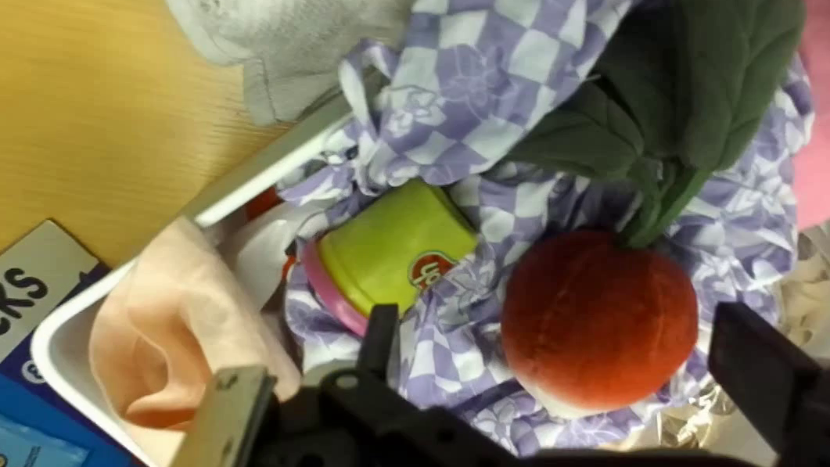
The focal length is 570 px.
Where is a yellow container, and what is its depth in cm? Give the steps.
Pixel: (390, 244)
Edge pixels: (321, 301), (458, 210)
Size in pixels = √((458 - 321)² + (301 - 210)²) = 164 px
Actual size ≈ 6.1 cm
Depth = focal length · actual size / size in pixels = 570 · 6.1 / 164 = 21.2 cm
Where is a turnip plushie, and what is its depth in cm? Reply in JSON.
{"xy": [598, 319], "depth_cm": 20.4}
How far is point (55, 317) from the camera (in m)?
0.224
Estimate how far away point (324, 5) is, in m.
0.265
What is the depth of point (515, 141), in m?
0.199
